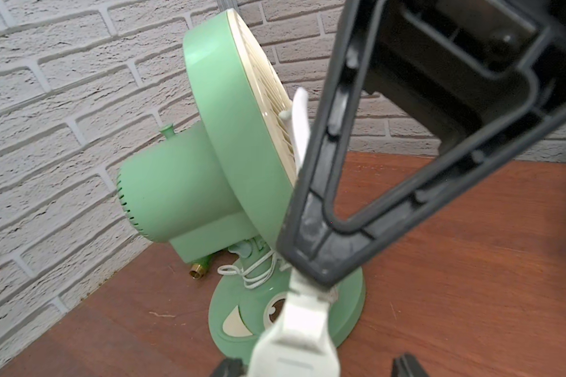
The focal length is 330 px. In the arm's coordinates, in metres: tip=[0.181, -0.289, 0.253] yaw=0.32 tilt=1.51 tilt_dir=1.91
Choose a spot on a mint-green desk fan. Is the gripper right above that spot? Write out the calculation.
Mint-green desk fan: pixel (202, 188)
Going straight down, the gripper lands at: (321, 363)
Offset right in the image ≈ -0.121 m
Offset up in the image ≈ 0.198 m
Image right, in the arm's axes = (cos(yaw), sin(yaw)) = (cos(0.32), sin(0.32)) = (0.949, 0.315)
Image up, in the arm's axes = (-sin(yaw), cos(yaw)) = (-0.315, 0.949)
Move = offset right × image right + offset up × image up = -0.121 × (0.949, 0.315) + 0.198 × (-0.315, 0.949) = (-0.177, 0.150) m
New position = tip + move = (0.181, -0.289) + (-0.177, 0.150) = (0.004, -0.139) m
Length of the move = √((-0.177)² + 0.150²) = 0.232 m
Lined up (within 0.02 m)? 0.232 ≥ 0.02, so no
